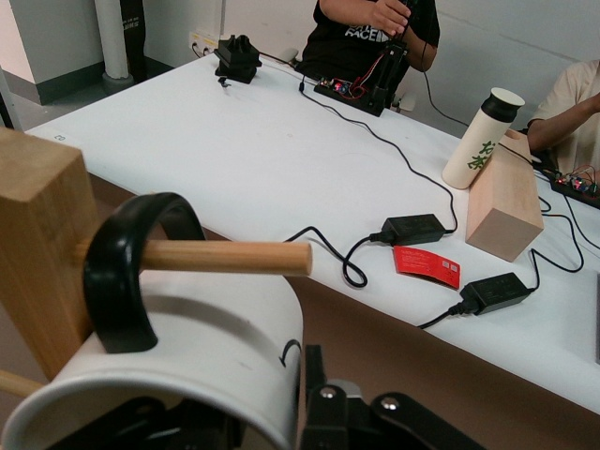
> Which is nearest the camera out of the bottle and the cup?
(1) the bottle (2) the cup
(2)
> Quick check: width of the bottle?
(1) 1.4 inches (2) 4.8 inches (3) 2.6 inches
(3)
